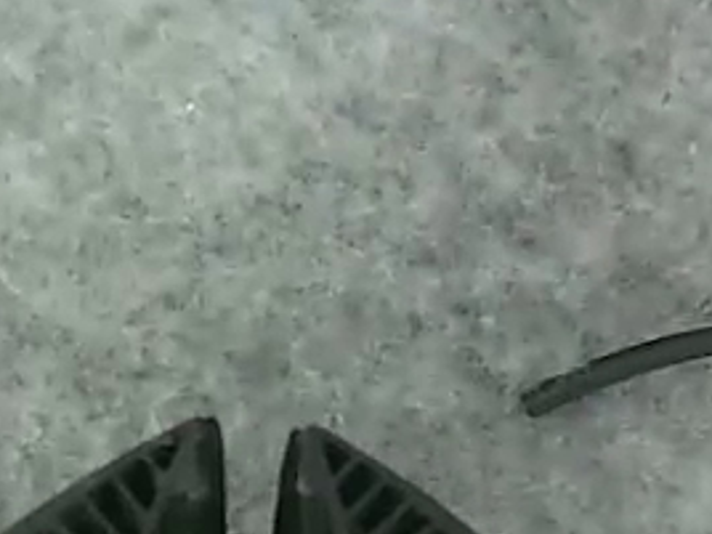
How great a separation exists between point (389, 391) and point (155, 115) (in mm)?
48

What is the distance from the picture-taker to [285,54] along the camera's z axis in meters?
0.164

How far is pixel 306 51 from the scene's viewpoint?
16.5 cm

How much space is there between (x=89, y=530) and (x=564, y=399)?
0.247ft

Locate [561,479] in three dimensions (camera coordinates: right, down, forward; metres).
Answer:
(0.028, 0.029, 0.165)

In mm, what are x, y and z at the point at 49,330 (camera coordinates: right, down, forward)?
(-40, 8, 153)

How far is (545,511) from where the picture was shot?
16.4cm

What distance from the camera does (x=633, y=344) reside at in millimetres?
169

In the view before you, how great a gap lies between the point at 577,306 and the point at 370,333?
29 mm

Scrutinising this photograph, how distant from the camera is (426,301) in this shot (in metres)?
0.164

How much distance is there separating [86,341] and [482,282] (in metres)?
0.054

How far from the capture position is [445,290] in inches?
6.48

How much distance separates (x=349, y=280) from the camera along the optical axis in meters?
0.162

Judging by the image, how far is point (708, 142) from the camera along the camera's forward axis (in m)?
0.175

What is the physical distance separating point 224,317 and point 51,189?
28mm

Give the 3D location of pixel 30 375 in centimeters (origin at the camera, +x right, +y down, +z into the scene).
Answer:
(-4.2, 1.4, 15.2)

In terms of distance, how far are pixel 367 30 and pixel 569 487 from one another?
0.223 ft

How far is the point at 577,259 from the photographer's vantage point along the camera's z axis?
169 millimetres
